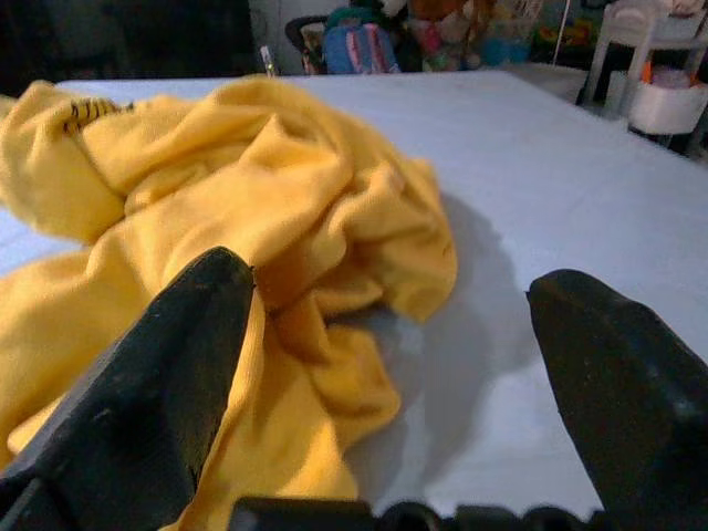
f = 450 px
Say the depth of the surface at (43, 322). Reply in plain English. Along the camera's viewing axis, the surface at (43, 322) is 15.0 cm out.
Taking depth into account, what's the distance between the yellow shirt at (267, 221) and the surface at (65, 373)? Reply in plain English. The real-world distance between the yellow shirt at (267, 221) and the surface at (65, 373) is approximately 8.3 cm.
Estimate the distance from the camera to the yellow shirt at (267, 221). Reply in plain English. Relative to the camera, the yellow shirt at (267, 221) sits at a depth of 16.0 cm.
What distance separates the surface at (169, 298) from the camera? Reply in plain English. In this image, the depth of the surface at (169, 298) is roughly 7.5 cm.
